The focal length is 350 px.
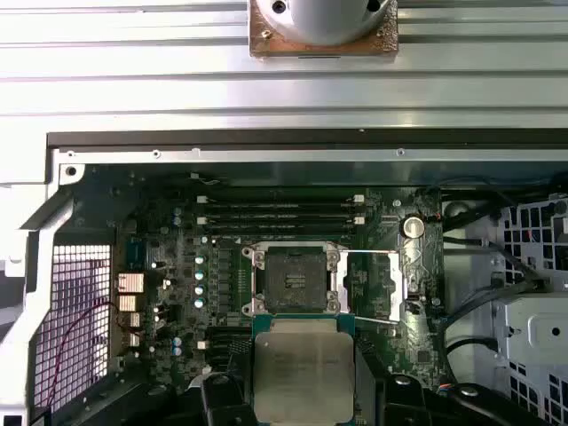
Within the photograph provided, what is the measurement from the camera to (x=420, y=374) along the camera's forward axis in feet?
1.09

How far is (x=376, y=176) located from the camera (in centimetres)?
30.1

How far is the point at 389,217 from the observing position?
34.2cm

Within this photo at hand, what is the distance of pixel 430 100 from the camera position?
36.9 centimetres

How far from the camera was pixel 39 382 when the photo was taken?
218mm

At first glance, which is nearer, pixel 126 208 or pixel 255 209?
pixel 126 208

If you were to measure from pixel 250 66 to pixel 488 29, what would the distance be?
0.845 feet

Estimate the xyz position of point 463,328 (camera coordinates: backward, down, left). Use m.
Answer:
(-0.347, 0.112, -0.180)

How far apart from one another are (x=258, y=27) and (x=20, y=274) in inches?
12.26

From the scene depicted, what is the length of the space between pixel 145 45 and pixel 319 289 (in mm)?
316

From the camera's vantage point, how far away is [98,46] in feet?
1.24

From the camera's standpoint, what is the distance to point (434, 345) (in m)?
0.33

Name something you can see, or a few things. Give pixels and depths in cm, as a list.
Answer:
- cpu cover (374,284): 33.8 cm

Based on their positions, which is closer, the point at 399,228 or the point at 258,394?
the point at 258,394

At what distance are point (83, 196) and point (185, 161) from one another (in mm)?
80

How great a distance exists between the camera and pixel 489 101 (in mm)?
366

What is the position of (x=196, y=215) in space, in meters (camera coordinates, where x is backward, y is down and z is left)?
(-0.343, -0.001, 0.083)

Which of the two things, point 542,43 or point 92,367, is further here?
point 542,43
